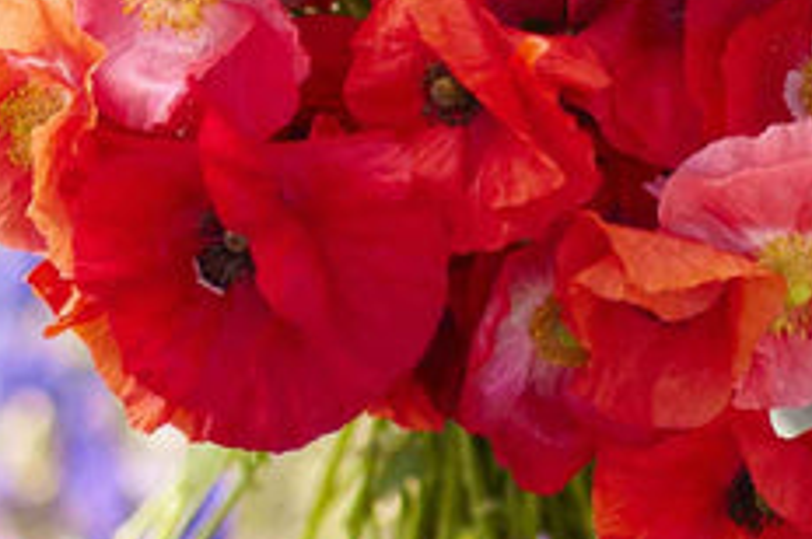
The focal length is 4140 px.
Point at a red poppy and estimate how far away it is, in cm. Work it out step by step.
Position in the image: (246, 278)
Edge pixels: (43, 264), (442, 299)
Size in pixels = sqrt((442 - 43)^2 + (299 - 264)^2) = 401 px
Actual size ≈ 7.7 cm
Depth = focal length * actual size / size in pixels = 4140 * 7.7 / 401 = 79.5 cm
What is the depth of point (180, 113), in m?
0.795
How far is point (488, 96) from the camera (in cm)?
77.6
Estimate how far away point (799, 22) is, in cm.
79.8
